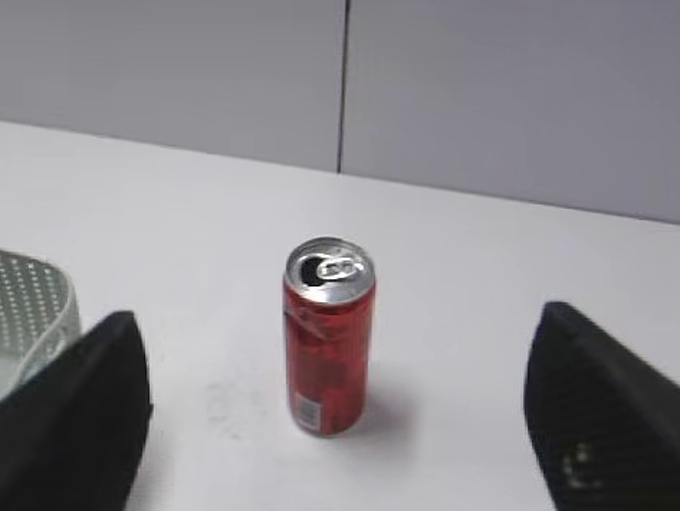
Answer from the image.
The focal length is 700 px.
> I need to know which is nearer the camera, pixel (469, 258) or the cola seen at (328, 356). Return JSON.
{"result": "cola seen at (328, 356)"}
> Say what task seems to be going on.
The gripper seems to be getting ready to pick up the drink can, perhaps to put it in the container.
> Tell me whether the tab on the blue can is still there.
The can is red; its tab is there.
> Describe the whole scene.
A red drink can with a silver top stands upright on a white surface, with pale grey panels behind it. Part of a light-coloured container with small holes shows at the left edge. Two dark, blurry gripper fingers come in from the lower left and lower right.
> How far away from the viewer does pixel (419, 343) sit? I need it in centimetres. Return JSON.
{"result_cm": 54.0}
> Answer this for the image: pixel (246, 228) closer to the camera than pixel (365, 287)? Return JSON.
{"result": false}
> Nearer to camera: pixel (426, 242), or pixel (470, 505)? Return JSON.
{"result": "pixel (470, 505)"}
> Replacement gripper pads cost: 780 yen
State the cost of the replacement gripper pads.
780 yen
